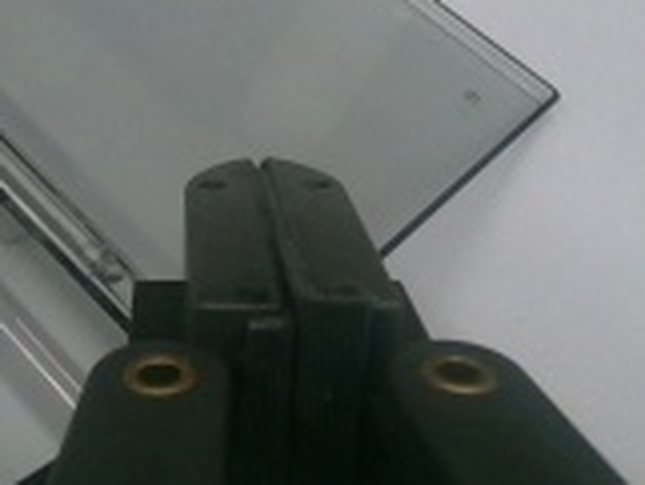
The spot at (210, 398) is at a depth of 6.8cm.
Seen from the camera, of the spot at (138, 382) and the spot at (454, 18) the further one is the spot at (454, 18).
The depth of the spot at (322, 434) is 7.9cm.
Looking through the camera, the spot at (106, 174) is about 20.1cm away.
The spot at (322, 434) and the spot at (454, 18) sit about 18.0cm from each other.
